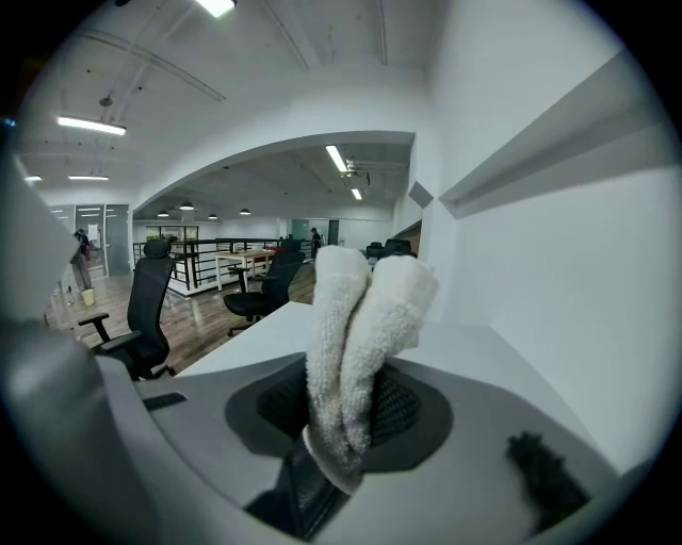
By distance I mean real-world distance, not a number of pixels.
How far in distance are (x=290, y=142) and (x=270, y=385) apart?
6.835 feet

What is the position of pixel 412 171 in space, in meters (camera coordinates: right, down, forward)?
(0.633, -0.935, 1.250)

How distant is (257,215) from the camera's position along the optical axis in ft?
15.732

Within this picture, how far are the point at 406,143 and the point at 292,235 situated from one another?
4.390 meters

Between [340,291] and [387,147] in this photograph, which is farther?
[387,147]

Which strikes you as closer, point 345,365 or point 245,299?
point 345,365

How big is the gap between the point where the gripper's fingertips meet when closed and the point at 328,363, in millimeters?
40

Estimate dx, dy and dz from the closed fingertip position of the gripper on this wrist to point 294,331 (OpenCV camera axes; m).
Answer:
(-0.162, 0.147, 0.423)

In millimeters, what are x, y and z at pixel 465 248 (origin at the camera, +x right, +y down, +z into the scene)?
(825, -176, 930)

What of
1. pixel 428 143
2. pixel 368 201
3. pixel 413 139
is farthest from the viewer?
pixel 368 201

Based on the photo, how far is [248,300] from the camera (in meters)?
1.429

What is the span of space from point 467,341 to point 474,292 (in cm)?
42.4

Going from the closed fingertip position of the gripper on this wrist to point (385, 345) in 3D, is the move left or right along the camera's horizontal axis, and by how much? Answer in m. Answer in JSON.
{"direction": "right", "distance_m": 0.026}

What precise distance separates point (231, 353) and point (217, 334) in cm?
167.8

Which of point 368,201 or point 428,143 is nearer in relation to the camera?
point 428,143

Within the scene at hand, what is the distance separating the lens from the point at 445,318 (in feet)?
3.612

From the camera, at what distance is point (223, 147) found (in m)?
1.563

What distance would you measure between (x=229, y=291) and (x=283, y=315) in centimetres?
310.7

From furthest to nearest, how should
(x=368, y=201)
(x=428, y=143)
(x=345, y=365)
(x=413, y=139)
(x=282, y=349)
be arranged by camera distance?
(x=368, y=201), (x=413, y=139), (x=428, y=143), (x=282, y=349), (x=345, y=365)

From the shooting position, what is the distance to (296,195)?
4991mm

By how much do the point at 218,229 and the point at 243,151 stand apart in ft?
15.205

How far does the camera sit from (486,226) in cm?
69.0

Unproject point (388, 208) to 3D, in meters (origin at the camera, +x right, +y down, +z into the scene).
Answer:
(1.411, -2.077, 4.715)

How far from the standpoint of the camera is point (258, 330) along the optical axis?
20.13 inches

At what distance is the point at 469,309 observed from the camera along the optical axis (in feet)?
2.637

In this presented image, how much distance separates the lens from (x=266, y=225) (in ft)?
15.536

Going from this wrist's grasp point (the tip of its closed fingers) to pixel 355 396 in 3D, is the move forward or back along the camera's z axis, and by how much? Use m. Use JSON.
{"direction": "back", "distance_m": 0.040}
